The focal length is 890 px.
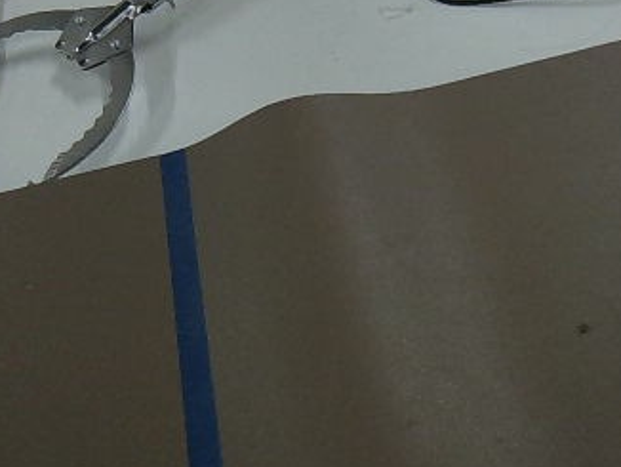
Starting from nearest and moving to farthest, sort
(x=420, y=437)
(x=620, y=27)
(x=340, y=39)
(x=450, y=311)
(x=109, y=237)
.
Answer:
(x=420, y=437)
(x=450, y=311)
(x=109, y=237)
(x=620, y=27)
(x=340, y=39)

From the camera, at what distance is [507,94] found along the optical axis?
33.1 centimetres

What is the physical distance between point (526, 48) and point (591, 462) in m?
0.305

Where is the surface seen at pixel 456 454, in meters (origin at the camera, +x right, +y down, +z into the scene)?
(0.042, 0.064, 0.252)

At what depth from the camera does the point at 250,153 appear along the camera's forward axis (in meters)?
0.335

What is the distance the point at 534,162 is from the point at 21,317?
0.609 feet

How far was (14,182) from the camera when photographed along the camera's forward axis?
0.500 meters

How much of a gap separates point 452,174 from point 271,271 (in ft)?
0.239

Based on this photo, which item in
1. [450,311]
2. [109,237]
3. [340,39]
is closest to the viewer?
[450,311]

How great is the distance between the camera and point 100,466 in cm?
27.2

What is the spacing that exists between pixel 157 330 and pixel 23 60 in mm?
323

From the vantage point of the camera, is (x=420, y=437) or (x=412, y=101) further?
(x=412, y=101)

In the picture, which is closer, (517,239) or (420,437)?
(420,437)

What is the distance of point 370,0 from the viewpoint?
0.539 meters

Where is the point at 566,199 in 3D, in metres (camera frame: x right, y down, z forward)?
(0.088, -0.012, 0.298)

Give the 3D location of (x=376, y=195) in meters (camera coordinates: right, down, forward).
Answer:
(0.023, -0.014, 0.313)

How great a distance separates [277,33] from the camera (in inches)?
21.09

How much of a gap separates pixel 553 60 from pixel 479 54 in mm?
163

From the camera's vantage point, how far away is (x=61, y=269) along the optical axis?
0.320m

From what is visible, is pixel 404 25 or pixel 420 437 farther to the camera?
pixel 404 25

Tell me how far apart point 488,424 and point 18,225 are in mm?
188

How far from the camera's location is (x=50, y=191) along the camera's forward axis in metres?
0.344

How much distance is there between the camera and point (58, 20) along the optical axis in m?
0.554
